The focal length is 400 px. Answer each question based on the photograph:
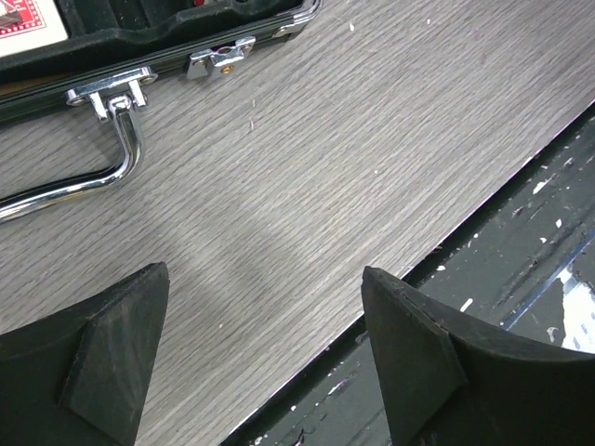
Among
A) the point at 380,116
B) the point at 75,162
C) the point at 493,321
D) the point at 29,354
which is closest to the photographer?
the point at 29,354

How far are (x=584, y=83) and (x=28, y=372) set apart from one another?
0.339 metres

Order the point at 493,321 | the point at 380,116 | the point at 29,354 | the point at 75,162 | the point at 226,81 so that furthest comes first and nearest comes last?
the point at 493,321 > the point at 380,116 > the point at 226,81 > the point at 75,162 > the point at 29,354

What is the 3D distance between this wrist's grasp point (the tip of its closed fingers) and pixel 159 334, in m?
0.042

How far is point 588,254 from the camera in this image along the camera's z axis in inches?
10.90

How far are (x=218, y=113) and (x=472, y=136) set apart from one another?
152 mm

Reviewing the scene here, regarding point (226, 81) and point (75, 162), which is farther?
point (226, 81)

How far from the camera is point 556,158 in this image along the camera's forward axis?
27.0 centimetres

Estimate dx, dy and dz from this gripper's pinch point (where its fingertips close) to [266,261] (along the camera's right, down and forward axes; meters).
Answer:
(-0.003, 0.001, 0.054)

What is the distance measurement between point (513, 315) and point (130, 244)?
0.229 m

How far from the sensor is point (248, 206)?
19.8 cm

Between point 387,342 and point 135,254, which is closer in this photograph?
point 387,342

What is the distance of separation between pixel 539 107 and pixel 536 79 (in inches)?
0.69

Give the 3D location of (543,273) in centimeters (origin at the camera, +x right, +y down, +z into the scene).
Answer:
(15.7, 3.2, 26.6)

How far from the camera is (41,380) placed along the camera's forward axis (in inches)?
2.51

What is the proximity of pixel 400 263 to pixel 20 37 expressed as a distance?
20.4 centimetres

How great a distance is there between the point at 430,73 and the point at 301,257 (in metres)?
0.130

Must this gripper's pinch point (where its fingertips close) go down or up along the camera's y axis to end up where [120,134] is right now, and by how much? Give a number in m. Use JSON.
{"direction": "up", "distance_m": 0.054}

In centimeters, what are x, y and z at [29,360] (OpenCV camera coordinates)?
(-4.3, 2.2, 6.1)

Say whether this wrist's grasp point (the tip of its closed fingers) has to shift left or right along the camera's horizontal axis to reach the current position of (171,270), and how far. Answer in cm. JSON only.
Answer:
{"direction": "left", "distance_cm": 4.6}

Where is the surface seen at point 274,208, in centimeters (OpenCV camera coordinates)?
(-1.2, -0.7, 20.3)

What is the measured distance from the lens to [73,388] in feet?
0.245

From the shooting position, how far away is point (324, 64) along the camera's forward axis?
0.211m

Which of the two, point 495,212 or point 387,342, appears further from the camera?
point 495,212

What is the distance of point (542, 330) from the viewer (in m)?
0.263

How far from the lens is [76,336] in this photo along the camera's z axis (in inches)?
3.03

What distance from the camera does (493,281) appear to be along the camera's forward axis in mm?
253
